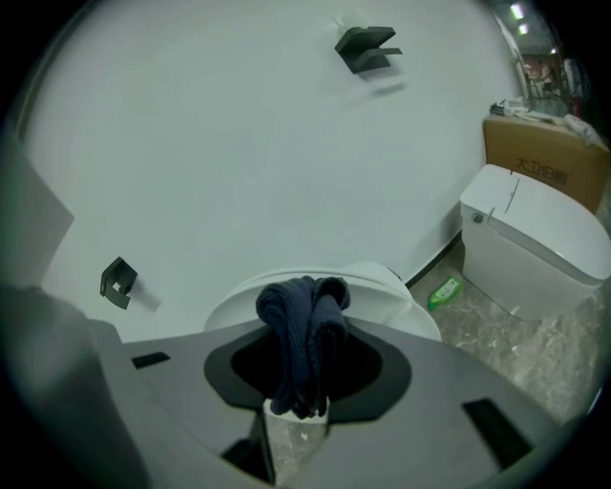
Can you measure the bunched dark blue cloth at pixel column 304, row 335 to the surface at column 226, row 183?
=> 383mm.
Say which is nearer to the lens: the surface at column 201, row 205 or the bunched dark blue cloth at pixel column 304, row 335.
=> The bunched dark blue cloth at pixel column 304, row 335.
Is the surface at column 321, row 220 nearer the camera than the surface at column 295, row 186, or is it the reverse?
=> The surface at column 295, row 186.
